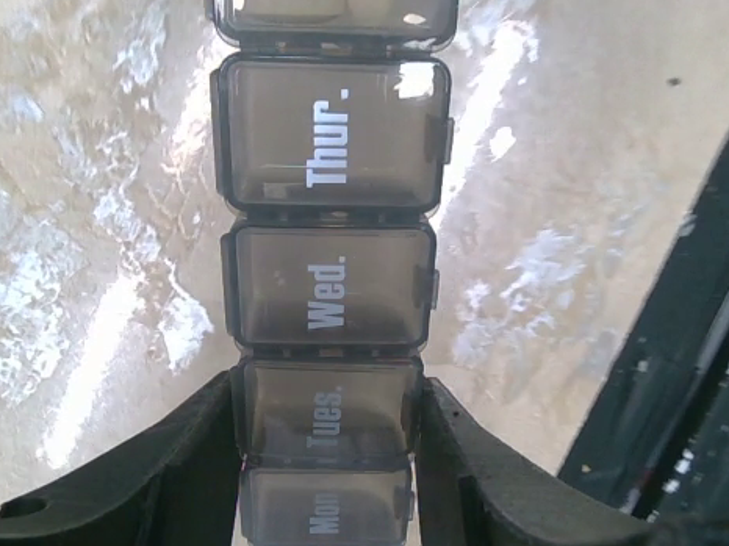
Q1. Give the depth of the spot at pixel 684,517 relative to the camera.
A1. ~22.2 cm.

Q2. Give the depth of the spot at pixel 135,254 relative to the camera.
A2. ~18.7 cm.

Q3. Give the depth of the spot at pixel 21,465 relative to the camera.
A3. ~19.2 cm.

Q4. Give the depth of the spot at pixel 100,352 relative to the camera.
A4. ~19.0 cm.

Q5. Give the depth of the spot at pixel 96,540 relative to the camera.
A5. ~6.0 cm.

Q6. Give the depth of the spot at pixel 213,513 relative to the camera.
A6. ~10.9 cm.

